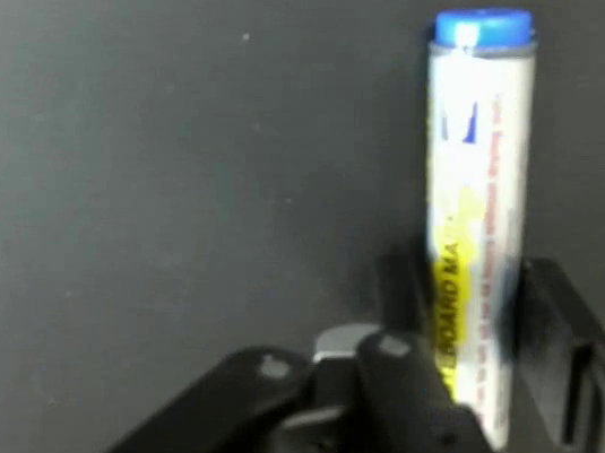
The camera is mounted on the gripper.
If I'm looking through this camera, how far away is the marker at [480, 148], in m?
about 0.153 meters
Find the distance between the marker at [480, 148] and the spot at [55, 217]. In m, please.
about 0.083 meters
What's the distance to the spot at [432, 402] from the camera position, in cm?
about 10.5 centimeters
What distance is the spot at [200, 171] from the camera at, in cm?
about 16.4 centimeters
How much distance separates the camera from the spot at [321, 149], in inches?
about 6.5 inches
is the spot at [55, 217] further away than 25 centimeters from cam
no
